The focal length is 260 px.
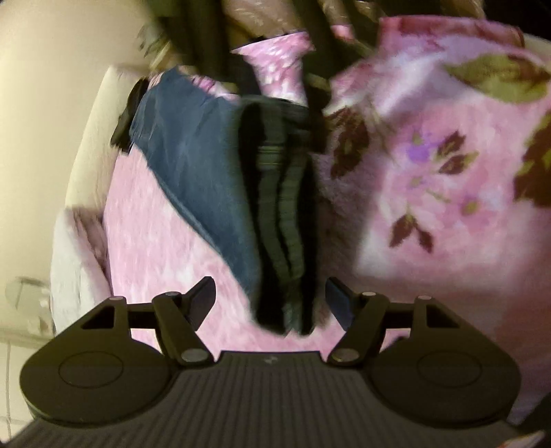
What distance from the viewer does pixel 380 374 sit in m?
0.054

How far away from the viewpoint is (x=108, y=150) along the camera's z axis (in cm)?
101.2

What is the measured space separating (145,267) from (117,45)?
1.468 m

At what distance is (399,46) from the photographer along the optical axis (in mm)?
147

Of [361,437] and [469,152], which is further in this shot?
[469,152]

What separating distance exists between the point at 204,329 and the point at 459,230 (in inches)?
11.98

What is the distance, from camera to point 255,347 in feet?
0.775

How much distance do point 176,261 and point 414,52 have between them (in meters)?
0.415

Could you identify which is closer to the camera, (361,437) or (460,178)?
(361,437)

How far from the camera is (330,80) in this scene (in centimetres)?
13.3

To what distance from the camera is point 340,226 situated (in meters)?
0.181

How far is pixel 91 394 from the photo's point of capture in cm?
4.0

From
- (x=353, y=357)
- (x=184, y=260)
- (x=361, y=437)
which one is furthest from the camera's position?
(x=184, y=260)

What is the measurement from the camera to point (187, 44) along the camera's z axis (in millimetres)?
137

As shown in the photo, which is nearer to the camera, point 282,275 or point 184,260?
point 282,275

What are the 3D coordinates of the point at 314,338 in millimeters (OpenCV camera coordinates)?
(32, 85, 188)

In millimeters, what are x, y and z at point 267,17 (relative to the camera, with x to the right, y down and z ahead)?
(-32, -974, 866)

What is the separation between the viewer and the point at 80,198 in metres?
0.978

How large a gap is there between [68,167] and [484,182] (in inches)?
63.17

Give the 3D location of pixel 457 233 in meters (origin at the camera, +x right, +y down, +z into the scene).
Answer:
(0.105, 0.001, 0.120)

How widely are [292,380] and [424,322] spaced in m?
0.049

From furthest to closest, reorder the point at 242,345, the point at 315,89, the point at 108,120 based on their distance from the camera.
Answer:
the point at 108,120 → the point at 242,345 → the point at 315,89

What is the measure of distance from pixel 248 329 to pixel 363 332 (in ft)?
0.643
